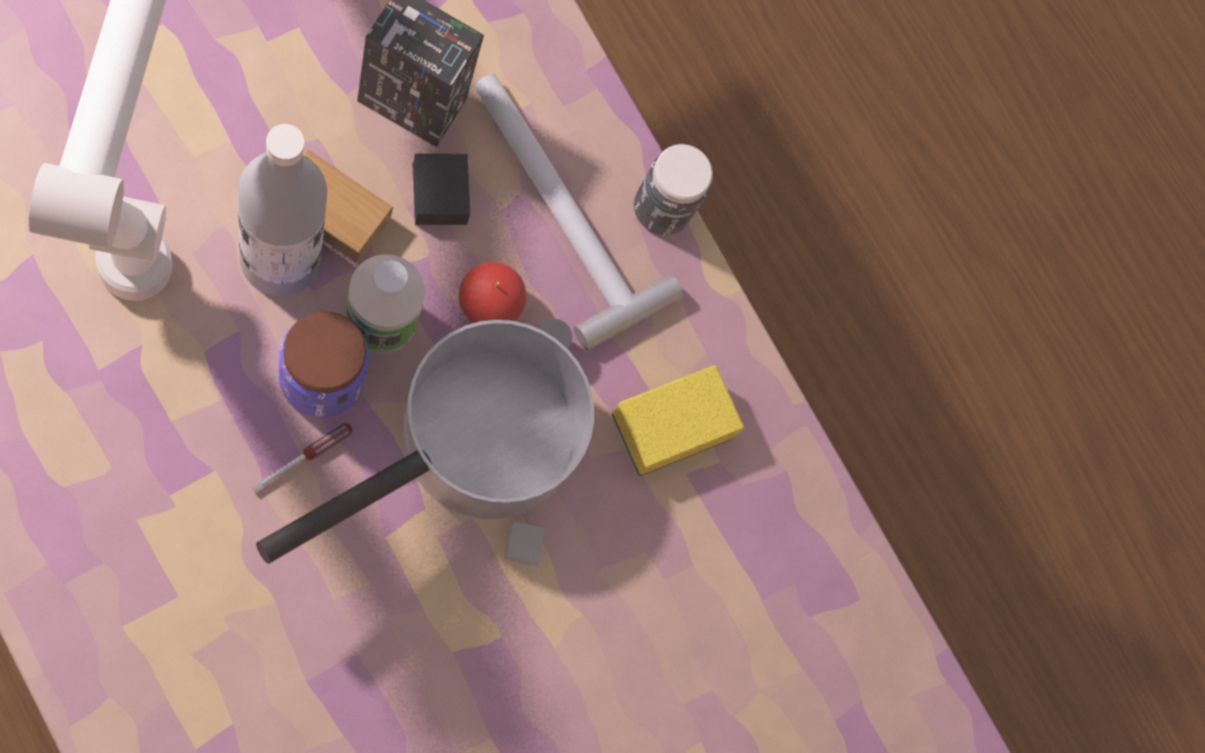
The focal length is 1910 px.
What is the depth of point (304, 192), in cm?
161.6
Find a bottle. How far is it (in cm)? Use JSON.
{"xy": [385, 302], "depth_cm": 171.2}
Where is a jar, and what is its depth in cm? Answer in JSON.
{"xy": [323, 363], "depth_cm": 170.9}
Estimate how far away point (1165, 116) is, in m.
2.836
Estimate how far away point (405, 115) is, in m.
1.852
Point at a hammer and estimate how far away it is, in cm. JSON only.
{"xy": [576, 229], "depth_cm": 186.1}
